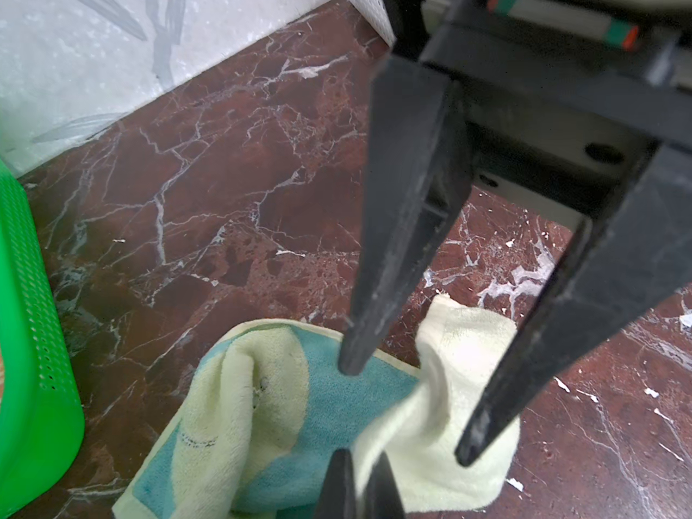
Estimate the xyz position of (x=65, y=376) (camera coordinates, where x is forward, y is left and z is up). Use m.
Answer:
(0.279, 0.204, -0.080)

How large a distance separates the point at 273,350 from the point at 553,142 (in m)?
0.240

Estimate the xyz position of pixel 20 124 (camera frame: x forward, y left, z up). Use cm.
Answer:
(42.9, 35.9, 14.0)

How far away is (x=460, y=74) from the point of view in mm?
81

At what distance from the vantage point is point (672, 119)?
64mm

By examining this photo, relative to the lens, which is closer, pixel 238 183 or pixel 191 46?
pixel 238 183

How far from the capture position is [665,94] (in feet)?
0.213

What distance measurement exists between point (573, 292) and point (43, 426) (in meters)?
0.293

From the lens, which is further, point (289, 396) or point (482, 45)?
point (289, 396)

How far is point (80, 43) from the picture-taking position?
42.1 centimetres

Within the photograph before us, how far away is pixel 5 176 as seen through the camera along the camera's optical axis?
1.157 feet

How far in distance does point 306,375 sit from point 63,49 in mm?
425

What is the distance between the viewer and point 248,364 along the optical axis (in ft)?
0.890

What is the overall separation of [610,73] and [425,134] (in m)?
0.037

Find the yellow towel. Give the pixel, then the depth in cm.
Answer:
(218, 424), 24.4 cm

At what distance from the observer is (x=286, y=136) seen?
0.410 metres

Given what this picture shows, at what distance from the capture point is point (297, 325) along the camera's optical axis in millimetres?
291

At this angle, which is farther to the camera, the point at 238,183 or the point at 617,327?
the point at 238,183
